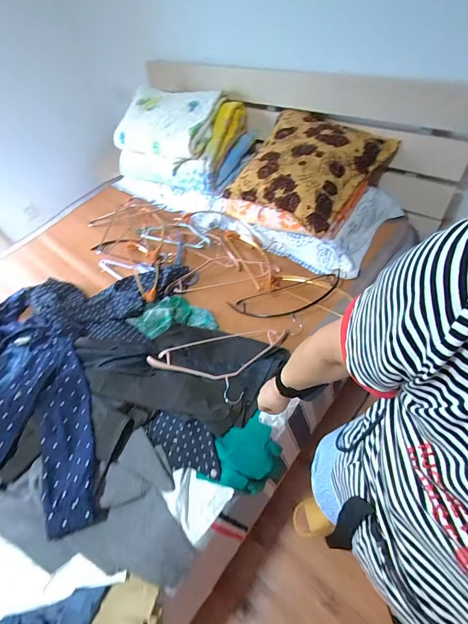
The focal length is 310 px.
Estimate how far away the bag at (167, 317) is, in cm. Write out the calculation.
Edges: (128, 323), (210, 311)
True size ≈ 29.1 cm
Size in pixels = √((210 - 128)² + (323 - 311)²) = 83 px
Depth = focal length × true size / size in pixels = 310 × 29.1 / 83 = 108.7 cm
